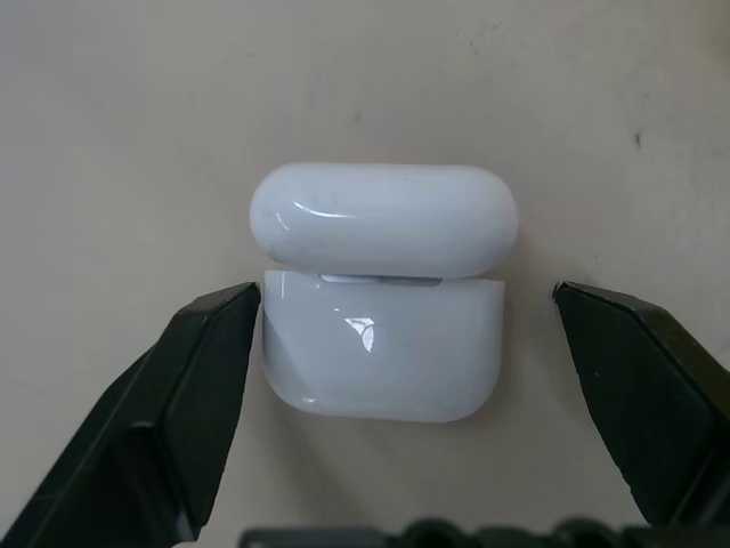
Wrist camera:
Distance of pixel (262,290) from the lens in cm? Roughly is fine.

10

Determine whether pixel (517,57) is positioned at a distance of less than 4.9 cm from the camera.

No.

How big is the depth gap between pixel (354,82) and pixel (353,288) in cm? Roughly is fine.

2

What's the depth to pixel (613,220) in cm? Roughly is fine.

10

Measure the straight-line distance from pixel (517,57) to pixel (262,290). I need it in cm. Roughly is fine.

8

